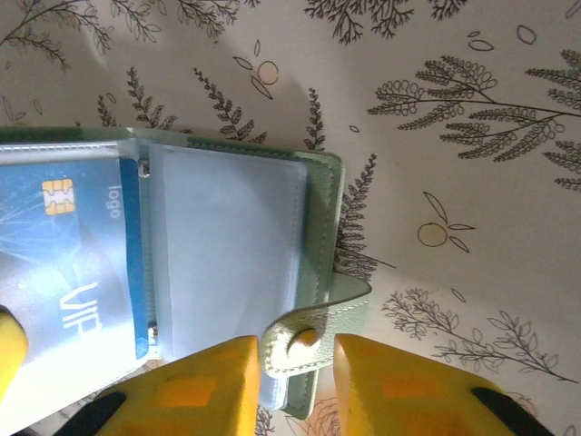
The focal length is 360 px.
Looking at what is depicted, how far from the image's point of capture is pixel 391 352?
0.077 meters

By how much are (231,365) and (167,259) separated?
2.89 inches

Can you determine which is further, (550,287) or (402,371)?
(550,287)

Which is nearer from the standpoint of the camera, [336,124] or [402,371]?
[402,371]

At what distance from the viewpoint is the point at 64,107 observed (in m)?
0.149

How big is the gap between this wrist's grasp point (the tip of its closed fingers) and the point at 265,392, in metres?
0.058

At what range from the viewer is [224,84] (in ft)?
0.397

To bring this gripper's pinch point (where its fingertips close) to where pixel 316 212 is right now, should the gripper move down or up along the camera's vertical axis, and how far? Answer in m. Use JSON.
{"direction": "up", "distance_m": 0.037}

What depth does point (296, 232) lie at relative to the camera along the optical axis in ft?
0.379

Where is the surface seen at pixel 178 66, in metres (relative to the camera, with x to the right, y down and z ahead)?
(-0.041, -0.054, 0.125)

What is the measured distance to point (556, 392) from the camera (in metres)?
0.109

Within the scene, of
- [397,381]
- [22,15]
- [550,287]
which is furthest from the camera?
[22,15]

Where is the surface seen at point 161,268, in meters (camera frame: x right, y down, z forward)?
(-0.052, 0.020, 0.140)

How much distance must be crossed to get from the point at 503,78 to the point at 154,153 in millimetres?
111

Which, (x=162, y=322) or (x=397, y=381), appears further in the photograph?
(x=162, y=322)

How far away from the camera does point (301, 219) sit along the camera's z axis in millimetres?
115

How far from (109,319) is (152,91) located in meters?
0.087

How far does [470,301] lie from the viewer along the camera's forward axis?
11.1 centimetres

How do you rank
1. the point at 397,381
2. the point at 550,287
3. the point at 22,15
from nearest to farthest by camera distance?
the point at 397,381 → the point at 550,287 → the point at 22,15

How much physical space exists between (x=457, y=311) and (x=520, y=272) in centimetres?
2.2

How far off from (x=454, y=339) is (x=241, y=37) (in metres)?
0.121

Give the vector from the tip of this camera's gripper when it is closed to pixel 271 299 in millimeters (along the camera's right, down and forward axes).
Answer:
(-8, -8, 29)

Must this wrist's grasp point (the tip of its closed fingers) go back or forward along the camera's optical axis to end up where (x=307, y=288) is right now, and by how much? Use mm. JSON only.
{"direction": "forward", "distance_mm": 29}

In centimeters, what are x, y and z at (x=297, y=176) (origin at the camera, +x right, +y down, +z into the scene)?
(0.1, -1.3, 11.0)

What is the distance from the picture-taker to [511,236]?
10.2cm

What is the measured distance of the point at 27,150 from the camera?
10.0 cm

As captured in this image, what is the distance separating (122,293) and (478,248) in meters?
0.127
